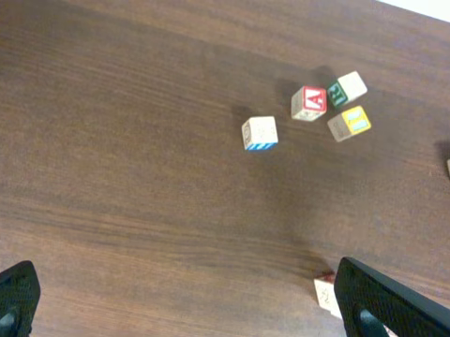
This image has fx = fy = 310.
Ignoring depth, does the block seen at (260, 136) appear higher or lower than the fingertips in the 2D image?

higher

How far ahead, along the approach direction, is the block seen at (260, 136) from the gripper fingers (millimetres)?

254

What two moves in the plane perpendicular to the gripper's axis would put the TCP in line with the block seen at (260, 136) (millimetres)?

right by 79, then down by 45

